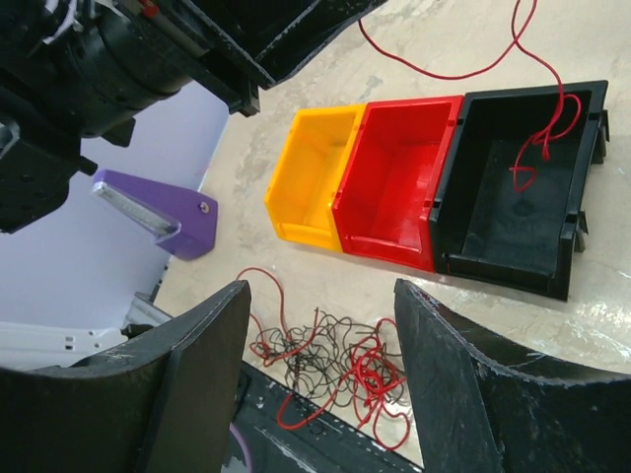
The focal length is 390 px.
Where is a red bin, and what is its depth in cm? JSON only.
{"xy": [382, 204], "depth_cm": 50.2}
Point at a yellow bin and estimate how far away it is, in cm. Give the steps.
Position in the image: (320, 140)
Edge pixels: (300, 242), (322, 108)
Apparent size = sqrt((322 - 300)^2 + (242 - 108)^2) = 136 px
True size ≈ 18.0 cm
Distance = focal length * true size / apparent size = 390 * 18.0 / 136 = 51.6 cm
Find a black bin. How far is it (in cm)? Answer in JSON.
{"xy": [500, 236], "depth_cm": 39.9}
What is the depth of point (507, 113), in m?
0.382
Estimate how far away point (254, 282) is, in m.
0.600
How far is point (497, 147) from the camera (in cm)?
43.1
